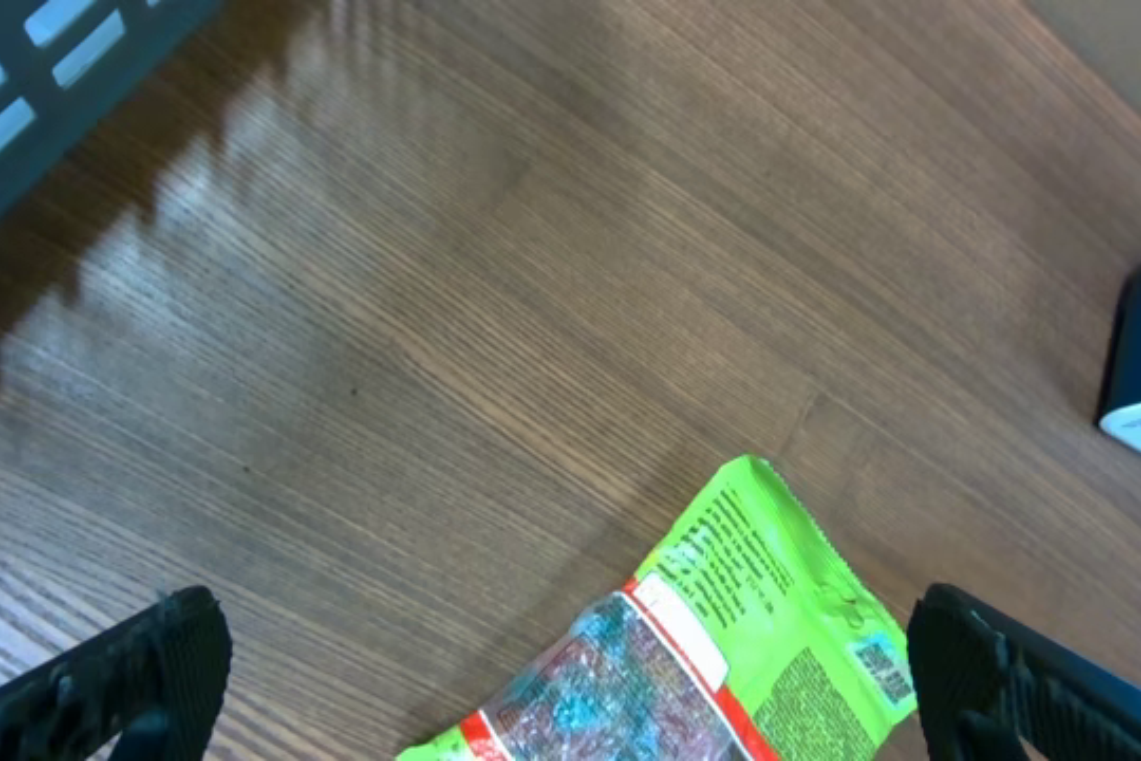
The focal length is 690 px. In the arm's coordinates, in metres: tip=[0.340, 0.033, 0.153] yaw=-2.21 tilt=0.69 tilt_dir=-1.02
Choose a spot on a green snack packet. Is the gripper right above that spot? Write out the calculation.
Green snack packet: pixel (732, 662)
Where the gripper would land: (434, 550)
Gap right in the image: about 0.110 m
Gap up in the image: about -0.042 m
Image right, in the arm's axes = (cos(yaw), sin(yaw)) = (cos(-2.21), sin(-2.21)) = (-0.597, -0.803)
Image up, in the arm's axes = (-sin(yaw), cos(yaw)) = (0.803, -0.597)
Move = gap right * image right + gap up * image up = 0.110 * (-0.597, -0.803) + (-0.042) * (0.803, -0.597) = (-0.099, -0.063) m
Target = tip + move = (0.340, 0.033) + (-0.099, -0.063) = (0.241, -0.030) m
Distance to move = sqrt((-0.099)^2 + (-0.063)^2) = 0.117 m
Lined up (within 0.02 m)? 0.117 >= 0.02, so no
